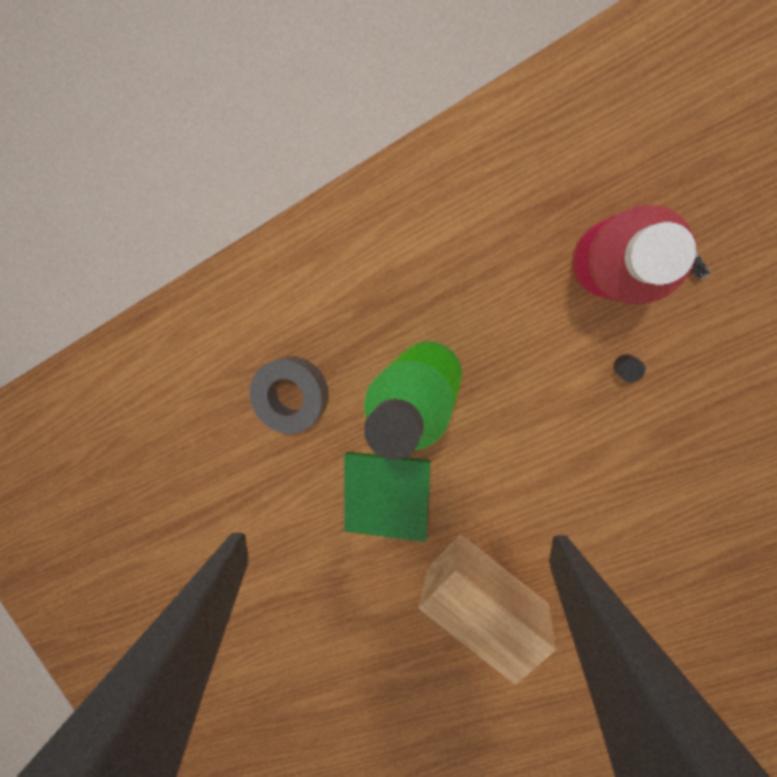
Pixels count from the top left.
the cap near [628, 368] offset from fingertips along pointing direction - 0.200 metres
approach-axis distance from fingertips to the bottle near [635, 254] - 0.125 metres
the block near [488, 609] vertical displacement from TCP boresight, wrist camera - down 0.191 metres
